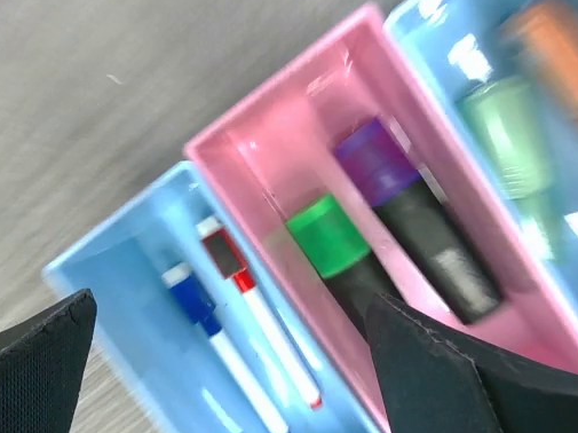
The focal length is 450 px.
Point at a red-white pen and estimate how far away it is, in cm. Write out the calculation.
Location: (224, 253)
Edges: (204, 220), (320, 406)
Size in pixels = √((320 − 204)² + (406 − 220)²) = 219 px
Real size ≈ 11.4 cm
Depth = focal length × real size ÷ size in pixels = 450 × 11.4 ÷ 219 = 23.4 cm
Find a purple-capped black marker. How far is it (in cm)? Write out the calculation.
Location: (370, 156)
Edges: (353, 132), (484, 315)
Size in pixels = √((484 − 353)² + (315 − 132)²) = 225 px
Real size ≈ 10.2 cm
Depth = focal length × real size ÷ size in pixels = 450 × 10.2 ÷ 225 = 20.4 cm
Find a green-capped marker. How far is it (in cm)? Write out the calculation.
Location: (333, 245)
Edges: (324, 279), (370, 248)
Size in pixels = √((370 − 324)² + (279 − 248)²) = 55 px
Real size ≈ 2.5 cm
Depth = focal length × real size ÷ size in pixels = 450 × 2.5 ÷ 55 = 20.5 cm
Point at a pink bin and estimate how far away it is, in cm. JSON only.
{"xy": [264, 157], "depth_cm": 21.8}
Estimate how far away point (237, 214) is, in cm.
15.6
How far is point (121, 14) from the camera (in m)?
0.219
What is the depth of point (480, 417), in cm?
8.2
